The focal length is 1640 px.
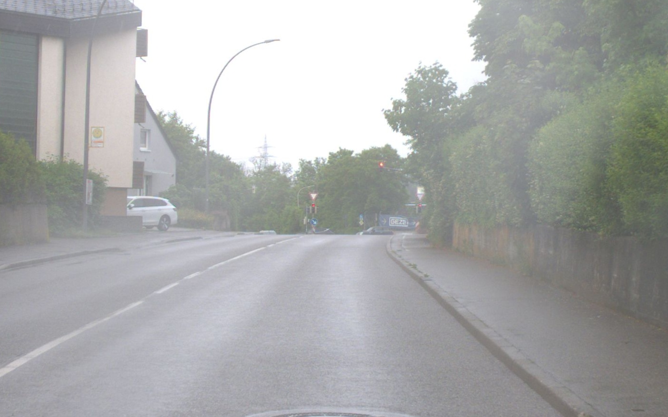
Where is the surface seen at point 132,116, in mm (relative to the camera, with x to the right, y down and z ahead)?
(-8018, -3653, 65334)

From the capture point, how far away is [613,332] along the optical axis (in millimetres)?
15824

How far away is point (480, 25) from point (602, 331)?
28176 millimetres

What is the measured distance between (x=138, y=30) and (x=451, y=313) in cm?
4711

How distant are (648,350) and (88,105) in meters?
51.0

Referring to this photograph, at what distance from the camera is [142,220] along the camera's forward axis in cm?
6346

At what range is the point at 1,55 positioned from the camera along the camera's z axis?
190 ft

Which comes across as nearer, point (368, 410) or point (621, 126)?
point (368, 410)

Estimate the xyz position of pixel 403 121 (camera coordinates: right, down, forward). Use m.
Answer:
(1.89, -2.36, 45.02)

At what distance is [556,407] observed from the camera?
11204 mm

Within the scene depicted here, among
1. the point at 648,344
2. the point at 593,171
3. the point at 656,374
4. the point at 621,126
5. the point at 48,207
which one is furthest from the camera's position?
the point at 48,207

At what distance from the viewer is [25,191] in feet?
135

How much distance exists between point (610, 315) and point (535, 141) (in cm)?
832

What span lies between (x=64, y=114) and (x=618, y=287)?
43.1 m

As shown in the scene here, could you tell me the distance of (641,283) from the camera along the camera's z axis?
18.1 meters

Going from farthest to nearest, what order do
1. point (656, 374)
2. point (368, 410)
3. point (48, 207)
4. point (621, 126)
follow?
1. point (48, 207)
2. point (621, 126)
3. point (656, 374)
4. point (368, 410)

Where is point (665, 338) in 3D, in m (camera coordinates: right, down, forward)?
(3.07, 1.19, 15.26)

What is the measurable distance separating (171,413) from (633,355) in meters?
4.59

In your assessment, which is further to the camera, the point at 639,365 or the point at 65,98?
the point at 65,98

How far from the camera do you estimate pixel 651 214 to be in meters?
16.4

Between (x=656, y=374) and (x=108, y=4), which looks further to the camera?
(x=108, y=4)

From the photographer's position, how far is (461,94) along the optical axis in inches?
1823

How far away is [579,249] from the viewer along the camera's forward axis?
23.0m
